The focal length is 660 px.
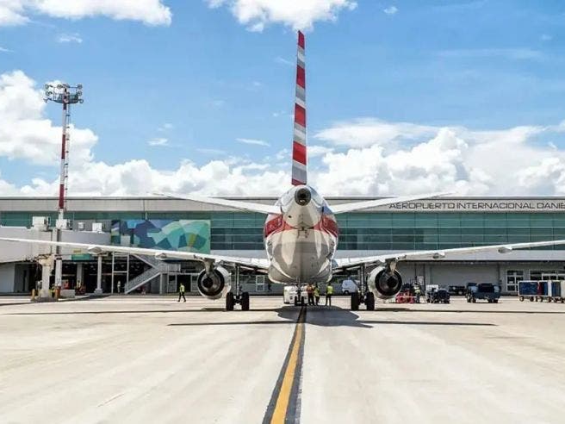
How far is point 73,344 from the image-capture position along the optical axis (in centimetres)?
2049

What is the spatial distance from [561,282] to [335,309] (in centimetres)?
2812

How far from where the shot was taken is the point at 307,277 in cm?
3279

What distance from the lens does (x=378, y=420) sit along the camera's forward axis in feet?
29.3

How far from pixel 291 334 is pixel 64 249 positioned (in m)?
57.0

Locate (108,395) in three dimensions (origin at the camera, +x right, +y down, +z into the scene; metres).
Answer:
(-2.91, 3.05, 11.10)

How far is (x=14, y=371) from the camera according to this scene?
47.2 feet

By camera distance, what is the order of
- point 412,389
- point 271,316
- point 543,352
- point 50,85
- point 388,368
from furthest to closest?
1. point 50,85
2. point 271,316
3. point 543,352
4. point 388,368
5. point 412,389

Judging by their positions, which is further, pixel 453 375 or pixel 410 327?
pixel 410 327

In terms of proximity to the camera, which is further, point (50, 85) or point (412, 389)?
point (50, 85)

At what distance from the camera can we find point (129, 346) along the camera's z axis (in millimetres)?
19276

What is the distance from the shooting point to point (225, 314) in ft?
121

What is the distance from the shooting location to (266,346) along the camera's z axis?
1882 cm

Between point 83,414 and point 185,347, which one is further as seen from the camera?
point 185,347

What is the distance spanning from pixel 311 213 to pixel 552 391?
1656 cm

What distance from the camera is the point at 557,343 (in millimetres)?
20570

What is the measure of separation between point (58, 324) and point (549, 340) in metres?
20.3

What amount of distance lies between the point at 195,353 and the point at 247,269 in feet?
85.5

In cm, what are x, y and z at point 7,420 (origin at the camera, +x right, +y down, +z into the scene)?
(-377, 286, 917)

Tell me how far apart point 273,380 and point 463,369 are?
437 cm

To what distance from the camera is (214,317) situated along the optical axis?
33.5 metres

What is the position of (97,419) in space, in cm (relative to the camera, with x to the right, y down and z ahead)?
(-253, 285, 914)

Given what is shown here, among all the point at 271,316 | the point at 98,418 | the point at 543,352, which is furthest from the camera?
the point at 271,316
